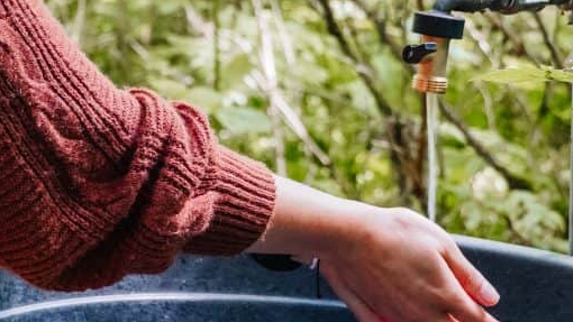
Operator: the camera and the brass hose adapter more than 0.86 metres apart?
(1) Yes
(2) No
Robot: 1
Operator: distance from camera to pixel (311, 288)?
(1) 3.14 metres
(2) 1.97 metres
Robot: 2
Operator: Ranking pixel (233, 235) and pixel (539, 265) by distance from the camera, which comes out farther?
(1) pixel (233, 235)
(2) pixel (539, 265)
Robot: 2
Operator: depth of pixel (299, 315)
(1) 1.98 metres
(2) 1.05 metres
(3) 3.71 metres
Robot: 1
